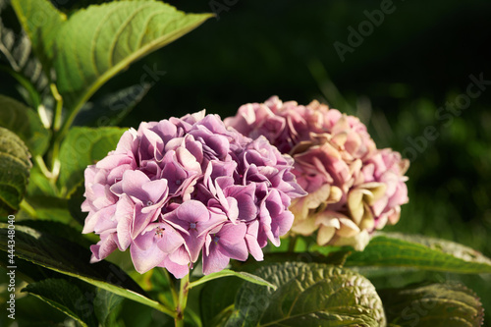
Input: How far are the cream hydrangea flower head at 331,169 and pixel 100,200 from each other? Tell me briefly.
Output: Around 0.190 m, point to point.
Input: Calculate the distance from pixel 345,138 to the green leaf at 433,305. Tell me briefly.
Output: Somewhere around 0.134 m.
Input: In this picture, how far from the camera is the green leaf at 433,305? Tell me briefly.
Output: That's 0.640 m.
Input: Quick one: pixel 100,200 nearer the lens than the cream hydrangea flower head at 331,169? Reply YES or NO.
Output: YES
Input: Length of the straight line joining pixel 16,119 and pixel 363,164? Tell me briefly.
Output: Around 0.268 m.
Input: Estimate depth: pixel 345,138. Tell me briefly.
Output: Approximately 0.656 m.
